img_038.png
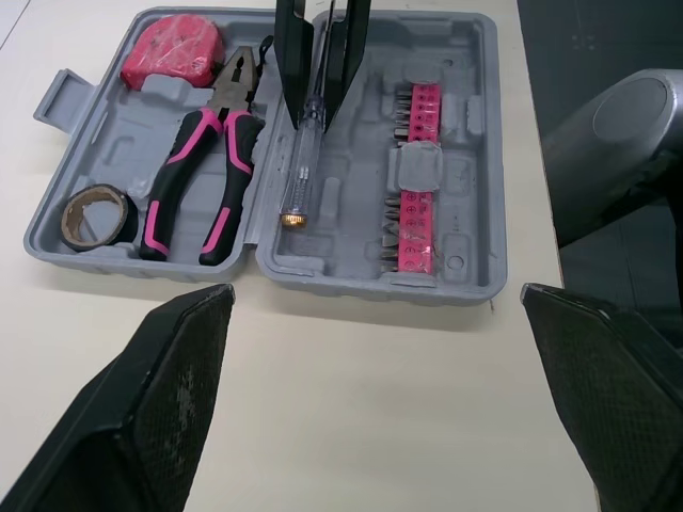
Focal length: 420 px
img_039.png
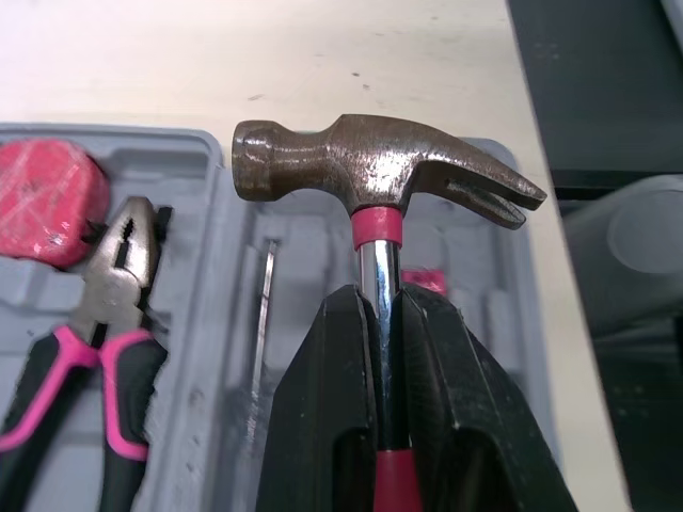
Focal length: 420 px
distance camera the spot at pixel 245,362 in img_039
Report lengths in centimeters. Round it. 15 centimeters
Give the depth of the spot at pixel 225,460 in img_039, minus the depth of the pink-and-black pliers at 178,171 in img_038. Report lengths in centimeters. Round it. -10 centimeters
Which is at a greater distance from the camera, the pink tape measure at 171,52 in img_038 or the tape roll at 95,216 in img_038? The pink tape measure
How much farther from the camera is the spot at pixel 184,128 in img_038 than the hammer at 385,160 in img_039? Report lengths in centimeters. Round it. 14 centimeters
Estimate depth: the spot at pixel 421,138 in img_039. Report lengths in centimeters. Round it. 10 centimeters
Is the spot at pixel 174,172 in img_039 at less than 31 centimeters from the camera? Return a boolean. True
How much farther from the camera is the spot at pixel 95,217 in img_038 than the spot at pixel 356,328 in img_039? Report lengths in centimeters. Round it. 15 centimeters
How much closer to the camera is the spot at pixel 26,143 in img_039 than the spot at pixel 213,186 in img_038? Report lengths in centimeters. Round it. 5 centimeters
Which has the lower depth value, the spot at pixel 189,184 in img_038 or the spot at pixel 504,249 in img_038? The spot at pixel 504,249 in img_038
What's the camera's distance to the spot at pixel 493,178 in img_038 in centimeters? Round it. 21 centimeters
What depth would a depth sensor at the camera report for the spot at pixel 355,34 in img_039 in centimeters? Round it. 25 centimeters
